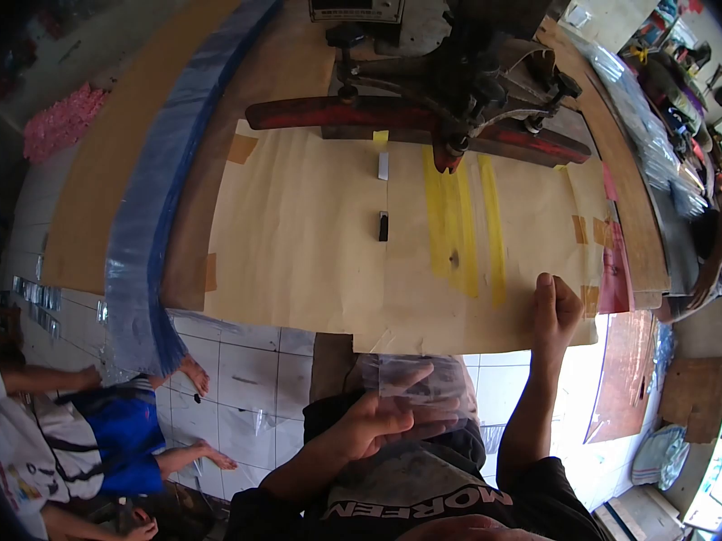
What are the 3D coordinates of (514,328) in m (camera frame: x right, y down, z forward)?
(0.193, 0.073, 0.310)

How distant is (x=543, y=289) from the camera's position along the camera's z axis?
0.253 metres

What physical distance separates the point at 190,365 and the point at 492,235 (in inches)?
58.15

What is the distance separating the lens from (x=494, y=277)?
31.8 centimetres

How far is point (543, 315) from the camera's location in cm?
25.1

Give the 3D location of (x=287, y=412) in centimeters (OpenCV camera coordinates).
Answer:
(-35.7, 67.6, 118.4)

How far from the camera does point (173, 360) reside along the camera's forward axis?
334 millimetres

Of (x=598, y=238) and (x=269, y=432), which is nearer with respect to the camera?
(x=598, y=238)

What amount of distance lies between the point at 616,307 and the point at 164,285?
0.701m

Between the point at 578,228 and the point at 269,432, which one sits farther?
the point at 269,432

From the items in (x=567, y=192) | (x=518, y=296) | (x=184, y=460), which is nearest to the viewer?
(x=518, y=296)

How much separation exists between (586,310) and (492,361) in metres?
1.115

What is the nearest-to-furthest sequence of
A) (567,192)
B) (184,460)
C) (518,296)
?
(518,296)
(567,192)
(184,460)

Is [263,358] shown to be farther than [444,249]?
Yes

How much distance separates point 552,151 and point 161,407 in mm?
1989

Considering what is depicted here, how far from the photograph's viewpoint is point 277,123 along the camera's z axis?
0.988ft

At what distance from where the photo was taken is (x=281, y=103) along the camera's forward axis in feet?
0.944

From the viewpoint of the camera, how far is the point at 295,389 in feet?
4.026

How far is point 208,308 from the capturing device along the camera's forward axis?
304 millimetres

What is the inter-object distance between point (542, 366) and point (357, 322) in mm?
227

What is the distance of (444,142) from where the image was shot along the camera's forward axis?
26.8cm

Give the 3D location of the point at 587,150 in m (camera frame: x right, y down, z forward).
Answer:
(0.350, -0.193, 0.298)

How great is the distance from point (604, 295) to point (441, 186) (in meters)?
0.323
